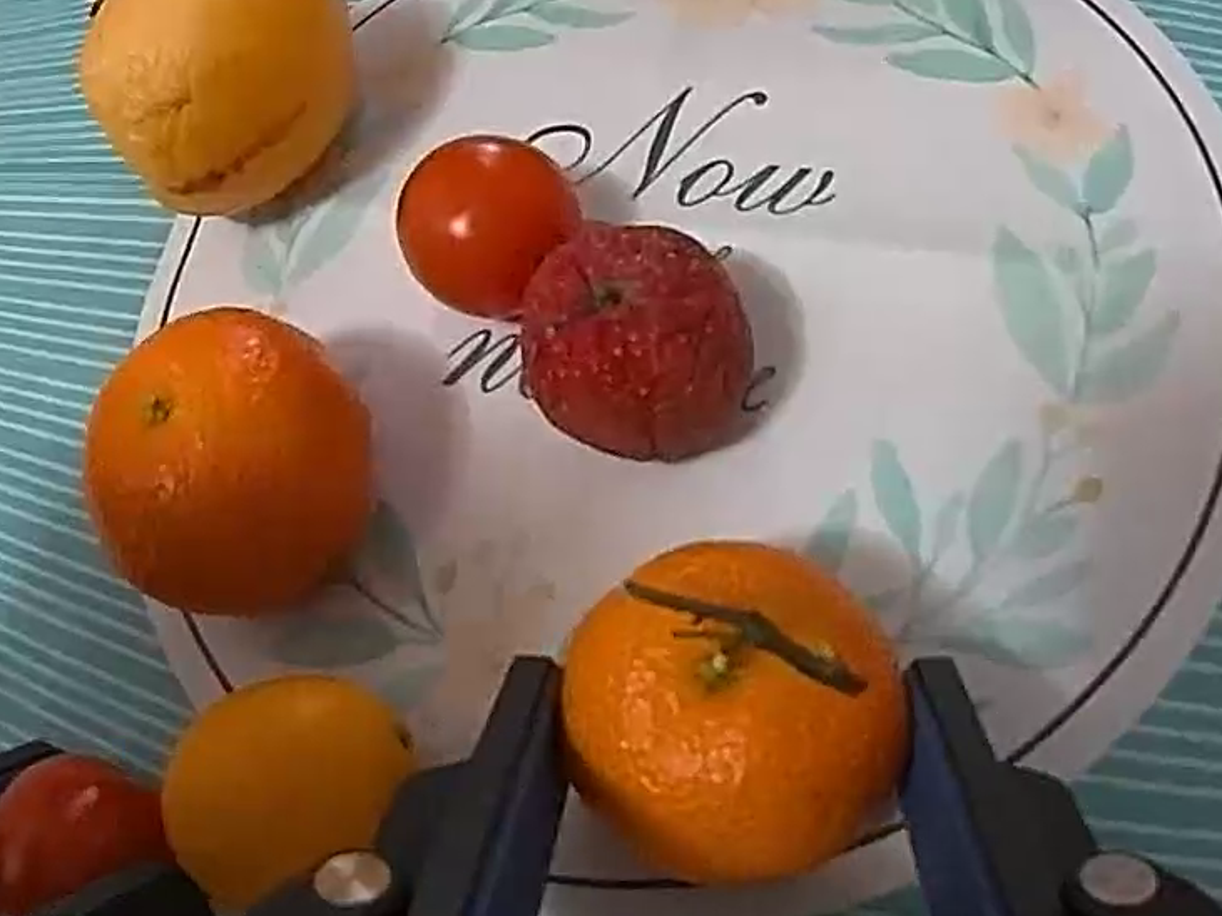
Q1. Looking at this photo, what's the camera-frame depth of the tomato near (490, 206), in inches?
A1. 5.7 inches

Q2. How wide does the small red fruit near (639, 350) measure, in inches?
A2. 1.2 inches

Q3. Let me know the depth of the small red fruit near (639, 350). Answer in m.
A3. 0.129 meters

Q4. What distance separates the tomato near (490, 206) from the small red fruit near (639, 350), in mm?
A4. 37 millimeters

